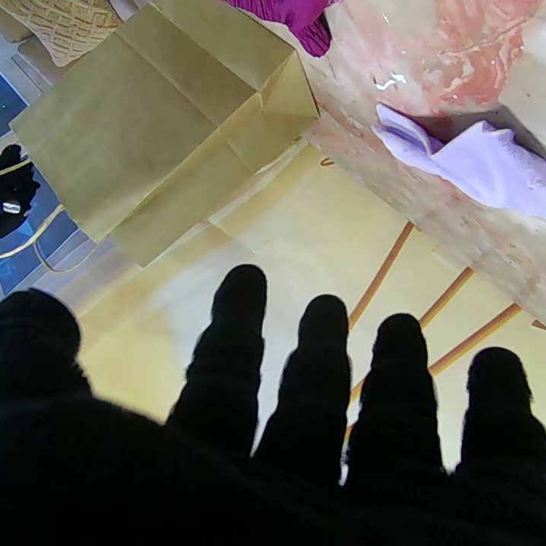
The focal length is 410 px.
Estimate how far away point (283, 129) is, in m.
0.47
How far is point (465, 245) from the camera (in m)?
0.44
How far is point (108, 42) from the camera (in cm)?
47.6
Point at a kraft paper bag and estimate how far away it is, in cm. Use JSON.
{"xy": [180, 107], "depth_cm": 41.7}
